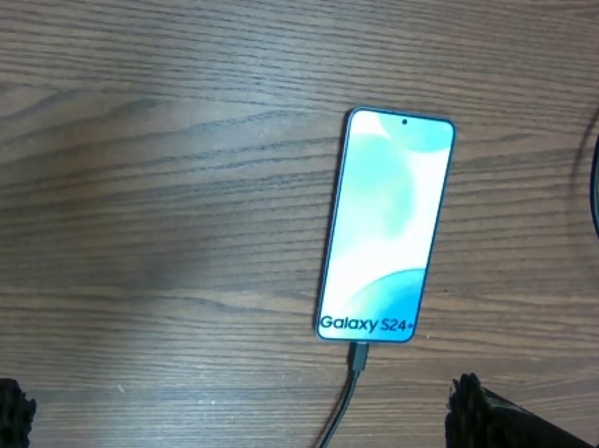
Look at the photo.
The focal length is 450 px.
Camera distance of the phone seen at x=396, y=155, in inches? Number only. 11.4
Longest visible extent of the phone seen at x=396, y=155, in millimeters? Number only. 156
